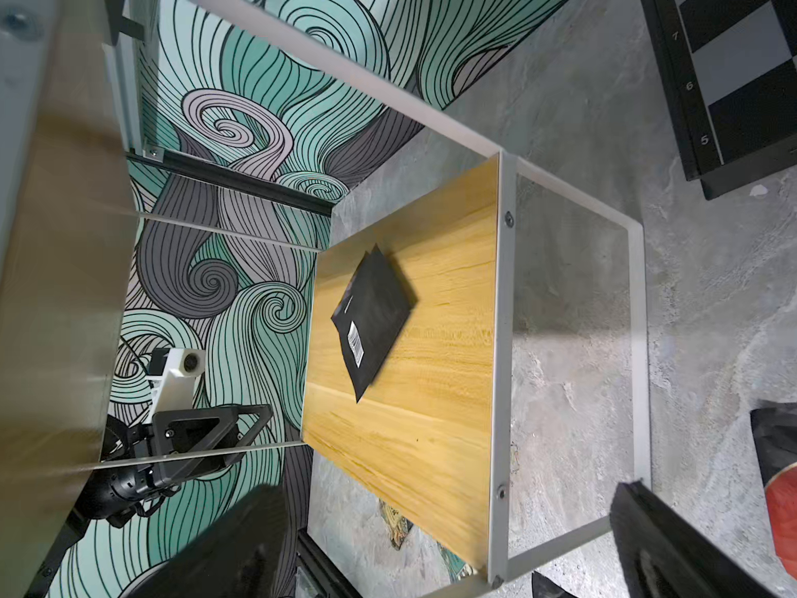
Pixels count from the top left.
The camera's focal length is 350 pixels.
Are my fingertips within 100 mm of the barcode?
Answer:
No.
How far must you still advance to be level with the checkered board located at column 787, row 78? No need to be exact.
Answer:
159 mm.
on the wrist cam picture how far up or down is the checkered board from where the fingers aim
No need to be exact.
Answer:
107 mm up.
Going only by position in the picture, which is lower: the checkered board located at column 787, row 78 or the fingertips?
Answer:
The fingertips.
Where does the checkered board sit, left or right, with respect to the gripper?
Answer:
Right.
